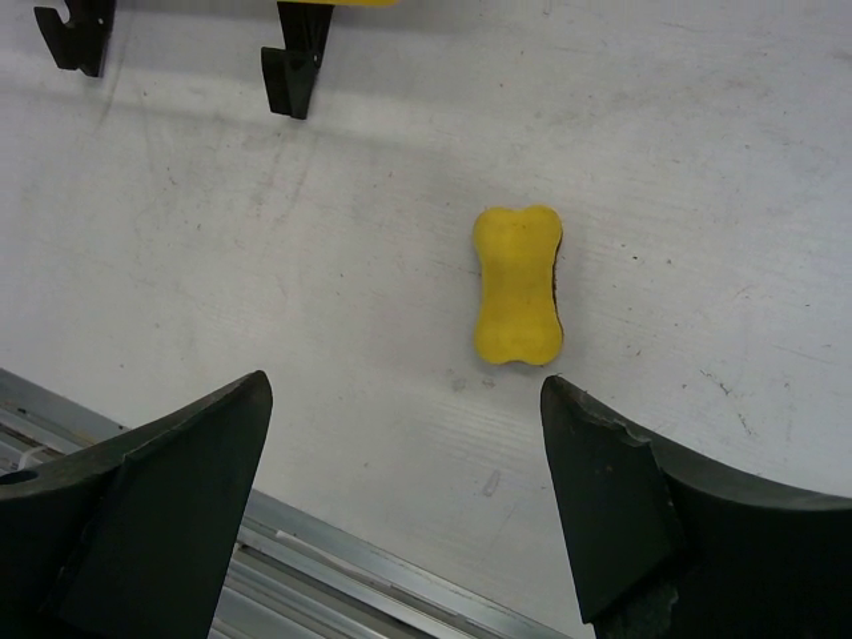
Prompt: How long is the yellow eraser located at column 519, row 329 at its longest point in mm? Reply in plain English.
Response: The maximum extent of the yellow eraser located at column 519, row 329 is roughly 68 millimeters.

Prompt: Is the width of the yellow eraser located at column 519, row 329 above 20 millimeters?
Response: yes

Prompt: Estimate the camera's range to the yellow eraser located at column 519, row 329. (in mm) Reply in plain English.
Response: From the lens, the yellow eraser located at column 519, row 329 is about 238 millimeters away.

